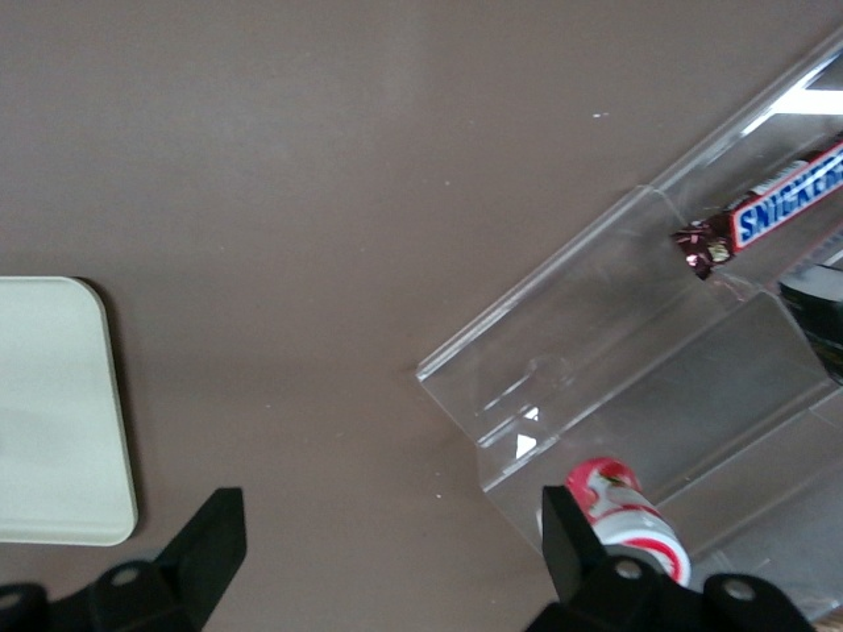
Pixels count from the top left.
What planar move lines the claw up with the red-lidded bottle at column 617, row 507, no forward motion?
right: 120mm, down: 76mm
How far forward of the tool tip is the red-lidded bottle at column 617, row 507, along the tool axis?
132mm
